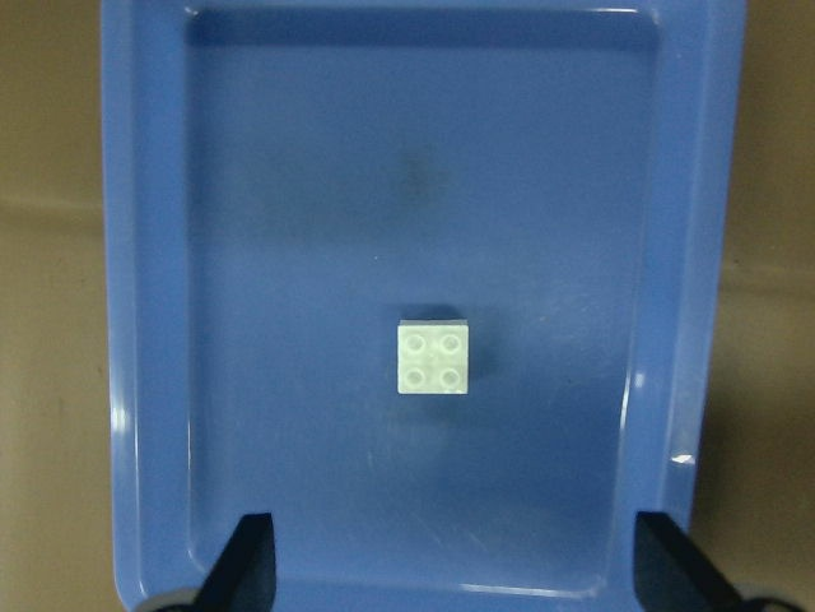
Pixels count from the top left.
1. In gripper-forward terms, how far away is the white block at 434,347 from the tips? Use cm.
14.0
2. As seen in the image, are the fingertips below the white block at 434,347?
yep
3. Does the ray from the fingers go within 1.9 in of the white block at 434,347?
yep
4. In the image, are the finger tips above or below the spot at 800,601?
above
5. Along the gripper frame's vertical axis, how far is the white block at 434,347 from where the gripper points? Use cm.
up by 2.3
